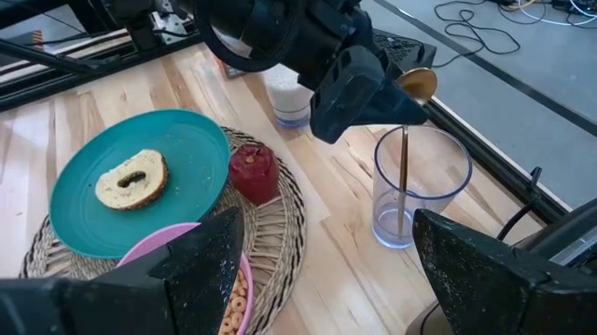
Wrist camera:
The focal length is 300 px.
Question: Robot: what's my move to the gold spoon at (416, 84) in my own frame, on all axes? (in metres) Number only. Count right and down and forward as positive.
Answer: +0.089, -0.034, +0.179

